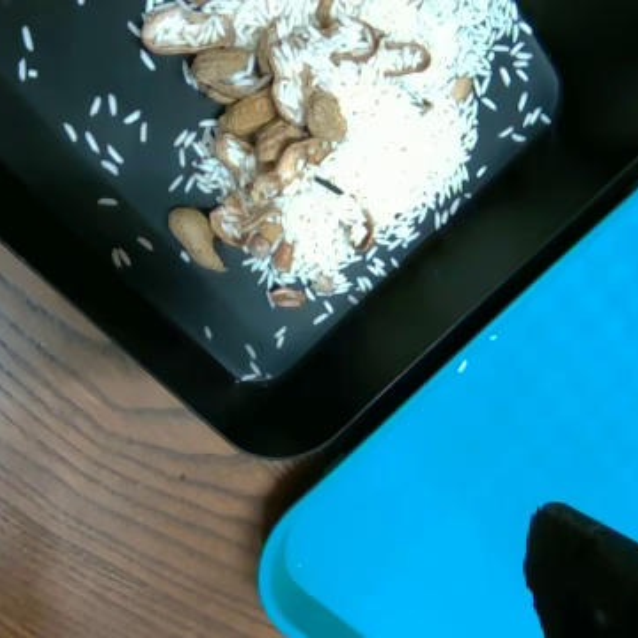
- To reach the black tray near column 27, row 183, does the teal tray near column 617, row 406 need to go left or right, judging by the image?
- Left
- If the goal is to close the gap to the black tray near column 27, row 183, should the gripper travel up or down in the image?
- Up
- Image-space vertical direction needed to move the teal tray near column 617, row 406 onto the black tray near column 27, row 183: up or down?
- Up
